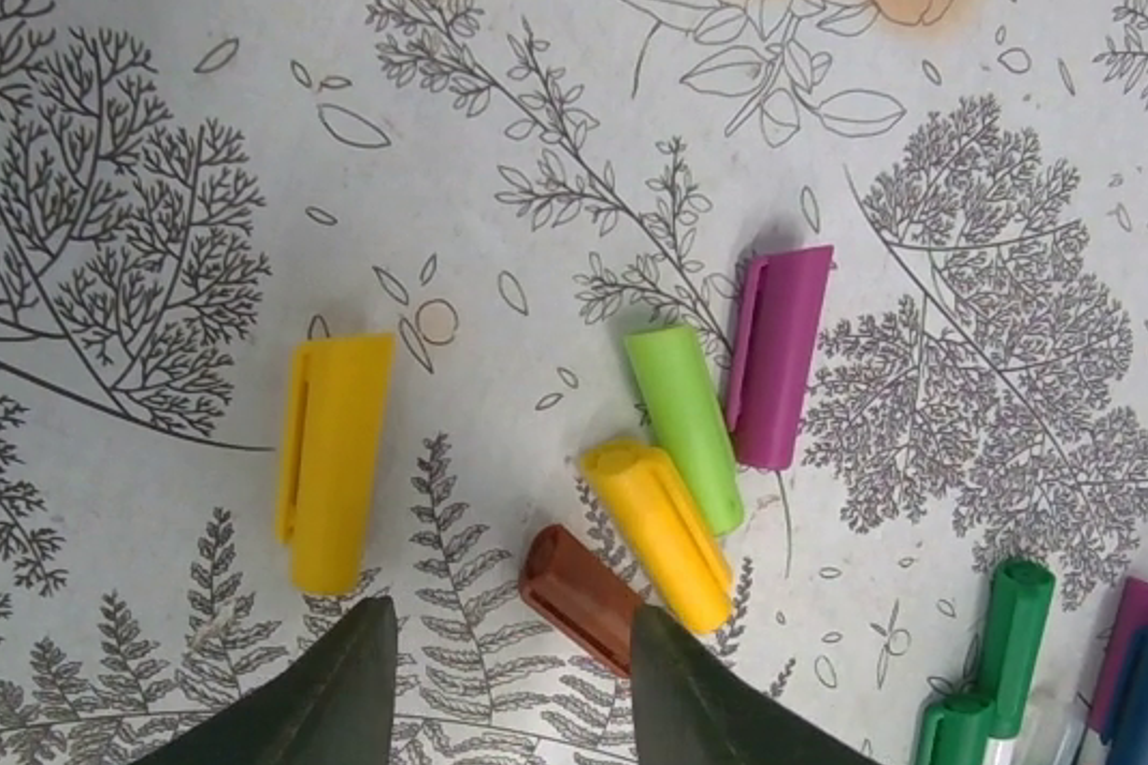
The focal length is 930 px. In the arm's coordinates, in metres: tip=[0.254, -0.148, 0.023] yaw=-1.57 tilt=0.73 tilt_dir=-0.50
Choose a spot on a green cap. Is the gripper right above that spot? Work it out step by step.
Green cap: pixel (671, 370)
Going straight down, the gripper lands at: (479, 590)
Offset right in the picture ≈ 0.031 m
Offset up in the picture ≈ 0.039 m
Picture right, in the arm's axes = (cos(yaw), sin(yaw)) = (cos(-1.57), sin(-1.57)) = (0.001, -1.000)
Picture up, in the arm's axes = (-sin(yaw), cos(yaw)) = (1.000, 0.001)
Move = offset right * picture right + offset up * picture up = 0.031 * (0.001, -1.000) + 0.039 * (1.000, 0.001) = (0.039, -0.031) m
New position = tip + move = (0.254, -0.148) + (0.039, -0.031) = (0.293, -0.179) m
Length of the move = sqrt(0.039^2 + (-0.031)^2) = 0.050 m
Lined up (within 0.02 m)? 0.050 >= 0.02, so no
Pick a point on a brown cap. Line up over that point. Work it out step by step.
Brown cap: pixel (577, 592)
Going straight down, the gripper lands at: (479, 590)
Offset right in the picture ≈ 0.015 m
Offset up in the picture ≈ 0.001 m
Picture right, in the arm's axes = (cos(yaw), sin(yaw)) = (cos(-1.57), sin(-1.57)) = (0.001, -1.000)
Picture up, in the arm's axes = (-sin(yaw), cos(yaw)) = (1.000, 0.001)
Move = offset right * picture right + offset up * picture up = 0.015 * (0.001, -1.000) + 0.001 * (1.000, 0.001) = (0.001, -0.015) m
New position = tip + move = (0.254, -0.148) + (0.001, -0.015) = (0.255, -0.163) m
Length of the move = sqrt(0.001^2 + (-0.015)^2) = 0.015 m
Already lined up (within 0.02 m)? 0.015 < 0.02, so yes
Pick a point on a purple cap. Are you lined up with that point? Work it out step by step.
Purple cap: pixel (785, 280)
Going straight down, the gripper lands at: (479, 590)
Offset right in the picture ≈ 0.055 m
Offset up in the picture ≈ 0.054 m
Picture right, in the arm's axes = (cos(yaw), sin(yaw)) = (cos(-1.57), sin(-1.57)) = (0.001, -1.000)
Picture up, in the arm's axes = (-sin(yaw), cos(yaw)) = (1.000, 0.001)
Move = offset right * picture right + offset up * picture up = 0.055 * (0.001, -1.000) + 0.054 * (1.000, 0.001) = (0.054, -0.055) m
New position = tip + move = (0.254, -0.148) + (0.054, -0.055) = (0.308, -0.203) m
Length of the move = sqrt(0.054^2 + (-0.055)^2) = 0.077 m
Lined up (within 0.02 m)? 0.077 >= 0.02, so no
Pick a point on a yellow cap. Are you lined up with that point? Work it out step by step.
Yellow cap: pixel (626, 467)
Going straight down, the gripper lands at: (479, 590)
Offset right in the picture ≈ 0.024 m
Offset up in the picture ≈ 0.023 m
Picture right, in the arm's axes = (cos(yaw), sin(yaw)) = (cos(-1.57), sin(-1.57)) = (0.001, -1.000)
Picture up, in the arm's axes = (-sin(yaw), cos(yaw)) = (1.000, 0.001)
Move = offset right * picture right + offset up * picture up = 0.024 * (0.001, -1.000) + 0.023 * (1.000, 0.001) = (0.023, -0.024) m
New position = tip + move = (0.254, -0.148) + (0.023, -0.024) = (0.277, -0.172) m
Length of the move = sqrt(0.023^2 + (-0.024)^2) = 0.033 m
Lined up (within 0.02 m)? 0.033 >= 0.02, so no
